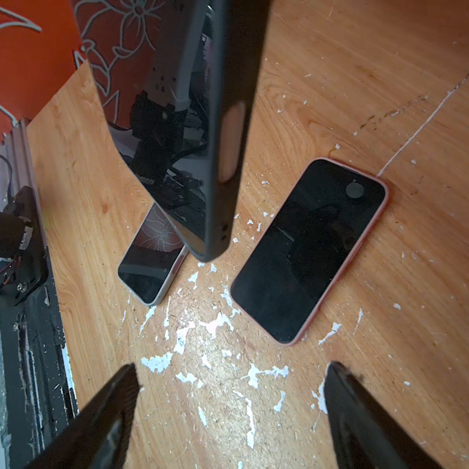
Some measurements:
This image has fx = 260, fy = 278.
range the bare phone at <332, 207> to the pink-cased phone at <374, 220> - 1.3 inches
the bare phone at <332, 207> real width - 2.8 inches
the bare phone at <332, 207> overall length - 5.9 inches
